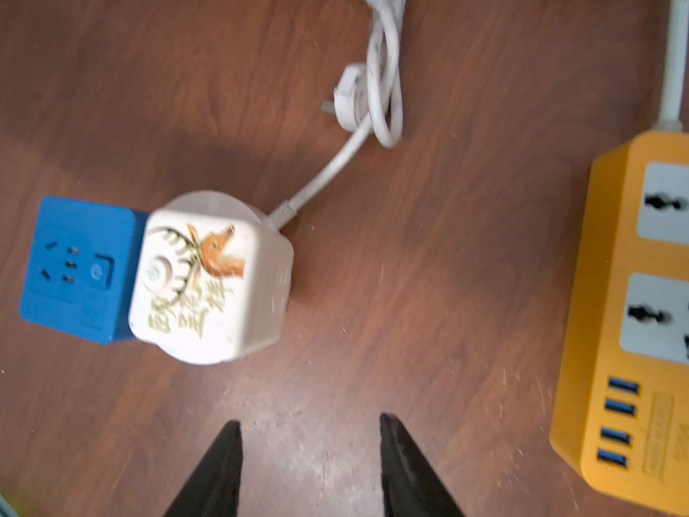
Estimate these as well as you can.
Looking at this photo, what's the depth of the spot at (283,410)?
Depth: 217 mm.
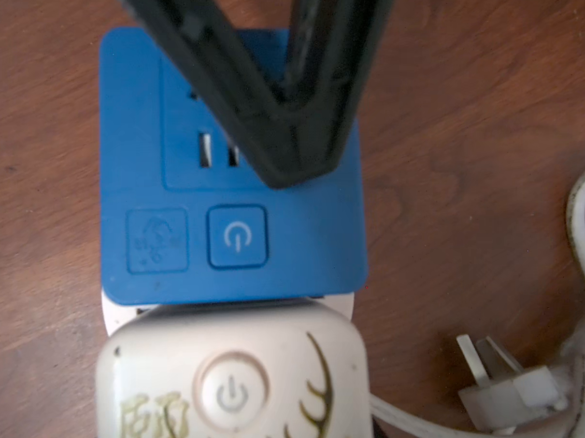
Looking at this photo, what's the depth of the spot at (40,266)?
Depth: 130 mm.
